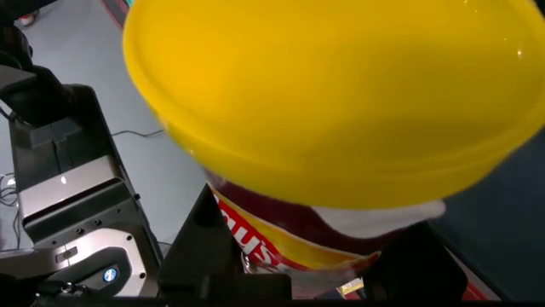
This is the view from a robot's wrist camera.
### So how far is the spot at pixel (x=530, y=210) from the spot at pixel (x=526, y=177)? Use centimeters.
Around 2.8cm.

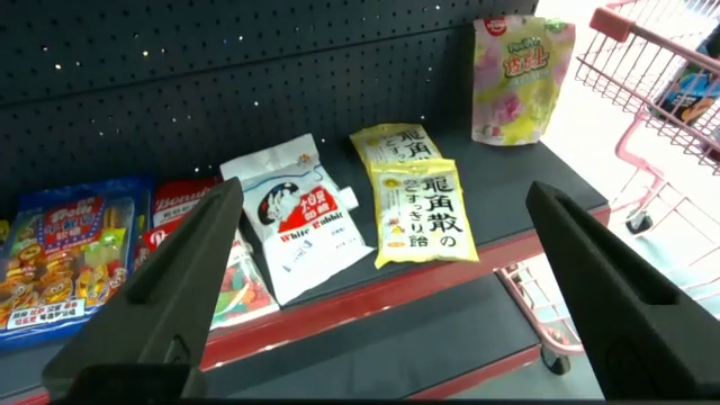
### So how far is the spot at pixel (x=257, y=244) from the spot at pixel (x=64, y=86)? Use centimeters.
Around 30.6cm.

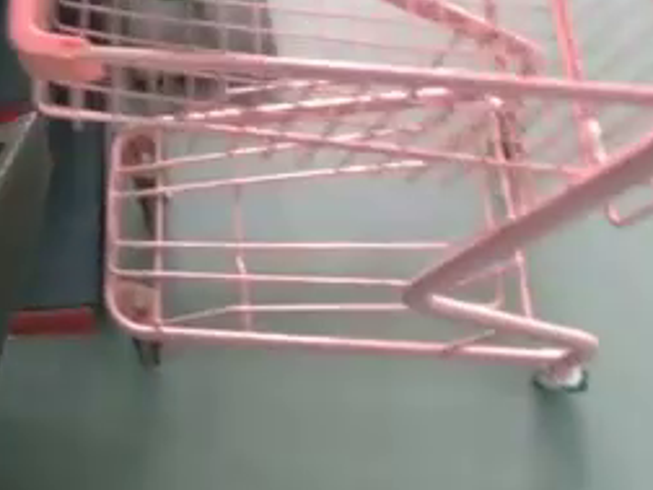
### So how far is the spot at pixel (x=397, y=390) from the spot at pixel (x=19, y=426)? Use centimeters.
Around 49.5cm.

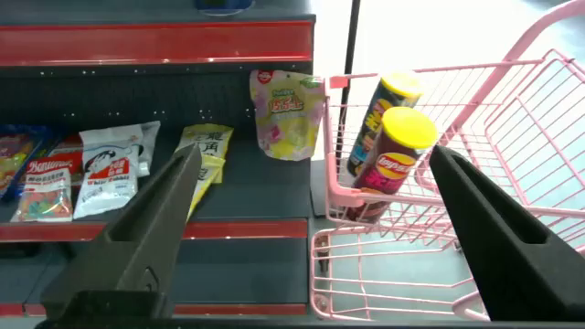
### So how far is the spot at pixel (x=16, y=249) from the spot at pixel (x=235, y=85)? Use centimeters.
Around 95.6cm.

